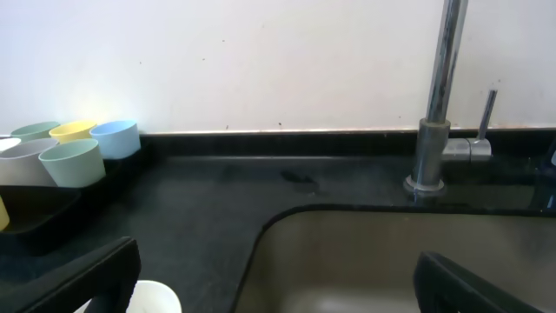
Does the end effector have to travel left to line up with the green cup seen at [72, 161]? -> yes
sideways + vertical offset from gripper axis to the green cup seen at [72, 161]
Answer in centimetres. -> left: 29.0 centimetres; down: 11.2 centimetres
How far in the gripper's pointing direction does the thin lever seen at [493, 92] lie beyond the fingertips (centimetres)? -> approx. 28.2 centimetres
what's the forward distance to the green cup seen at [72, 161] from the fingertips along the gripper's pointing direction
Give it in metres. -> approx. 0.270 metres
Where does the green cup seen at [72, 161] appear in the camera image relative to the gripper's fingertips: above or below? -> above
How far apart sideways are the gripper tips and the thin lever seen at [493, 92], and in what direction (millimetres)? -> right: 262 millimetres
